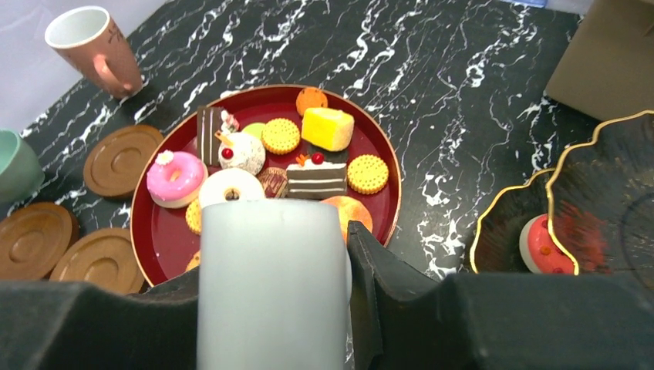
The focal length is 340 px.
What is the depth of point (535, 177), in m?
0.333
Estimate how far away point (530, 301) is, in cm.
3.2
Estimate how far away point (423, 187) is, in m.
0.380
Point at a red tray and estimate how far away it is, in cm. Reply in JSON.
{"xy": [164, 242], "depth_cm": 37.2}
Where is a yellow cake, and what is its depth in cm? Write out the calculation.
Position in the image: (328, 123)
Endpoints: (302, 123), (351, 134)
Size in the image = √((351 - 302)² + (134 - 123)²) = 50 px
Physical size ≈ 5.9 cm
Distance from the camera = focal length · physical size / size in the image = 340 · 5.9 / 50 = 40.1 cm
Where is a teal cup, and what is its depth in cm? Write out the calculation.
Position in the image: (21, 171)
Endpoints: (22, 139), (22, 199)
Size in the image = 199 - 139 = 60 px
Physical size ≈ 7.5 cm
Distance from the camera = focal length · physical size / size in the image = 340 · 7.5 / 60 = 42.5 cm
